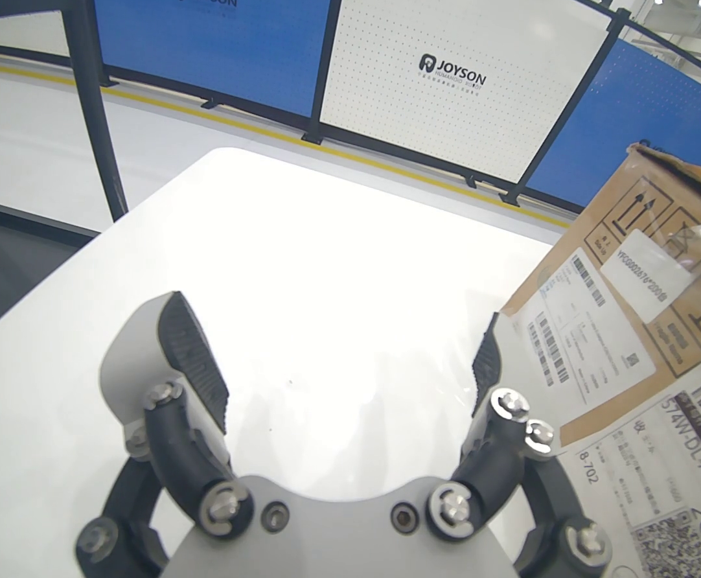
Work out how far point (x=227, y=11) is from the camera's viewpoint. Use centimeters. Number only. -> 172.6
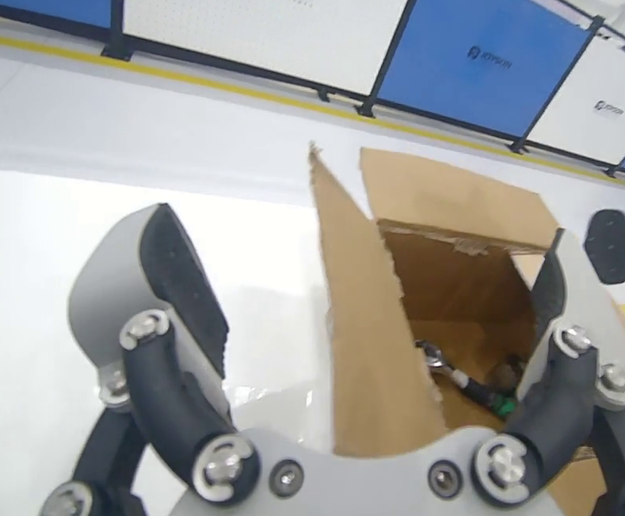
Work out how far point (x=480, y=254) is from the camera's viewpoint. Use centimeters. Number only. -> 43.9
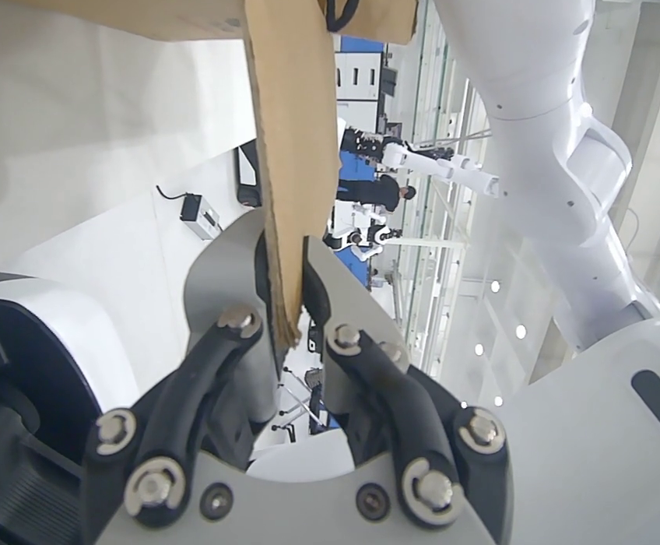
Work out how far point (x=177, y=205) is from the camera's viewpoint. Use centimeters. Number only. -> 157.7
